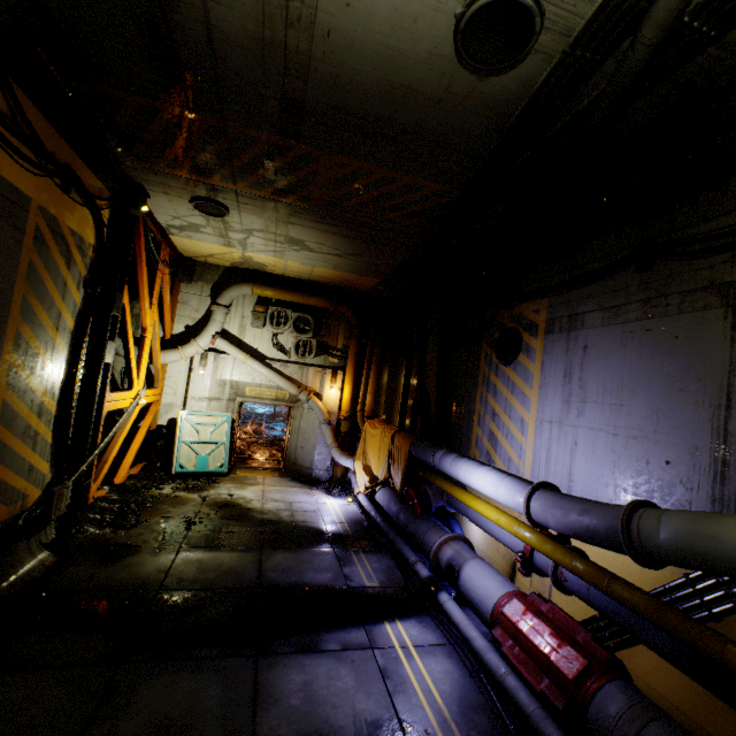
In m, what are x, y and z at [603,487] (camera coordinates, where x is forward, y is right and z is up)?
(5.31, 3.39, -1.72)

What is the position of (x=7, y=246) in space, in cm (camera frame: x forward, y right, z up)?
(455, -445, 150)

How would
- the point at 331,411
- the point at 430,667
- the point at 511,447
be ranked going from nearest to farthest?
the point at 430,667
the point at 511,447
the point at 331,411

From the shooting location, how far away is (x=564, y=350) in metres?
6.38

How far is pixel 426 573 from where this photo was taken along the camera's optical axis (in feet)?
21.8

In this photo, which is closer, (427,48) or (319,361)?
(427,48)

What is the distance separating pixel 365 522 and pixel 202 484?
518 centimetres

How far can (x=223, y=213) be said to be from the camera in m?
8.58

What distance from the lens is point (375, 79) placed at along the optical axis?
14.6 feet

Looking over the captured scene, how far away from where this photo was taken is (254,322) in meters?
12.9

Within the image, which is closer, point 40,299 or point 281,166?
point 40,299

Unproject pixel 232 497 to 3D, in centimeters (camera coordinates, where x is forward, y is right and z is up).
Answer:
(1029, -378, -362)

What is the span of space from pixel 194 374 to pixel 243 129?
8.66 m

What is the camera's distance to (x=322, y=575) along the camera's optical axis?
6.70 m

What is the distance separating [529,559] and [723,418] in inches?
120

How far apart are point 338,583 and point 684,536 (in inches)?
205

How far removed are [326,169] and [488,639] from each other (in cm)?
797

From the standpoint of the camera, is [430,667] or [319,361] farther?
[319,361]

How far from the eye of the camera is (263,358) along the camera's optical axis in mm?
13352

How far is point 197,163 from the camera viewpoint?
6762 millimetres

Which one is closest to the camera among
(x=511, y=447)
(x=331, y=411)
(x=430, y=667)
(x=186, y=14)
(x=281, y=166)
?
(x=186, y=14)

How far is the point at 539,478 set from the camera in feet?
21.3

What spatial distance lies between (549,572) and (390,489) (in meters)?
5.77
